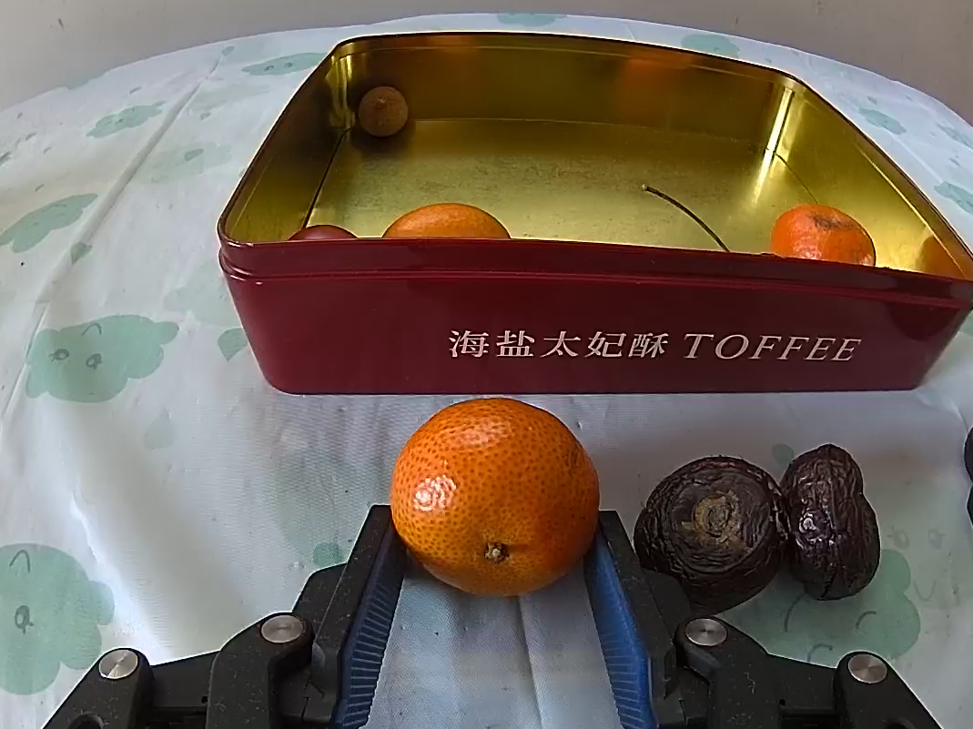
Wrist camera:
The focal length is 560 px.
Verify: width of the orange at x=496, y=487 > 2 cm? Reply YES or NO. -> YES
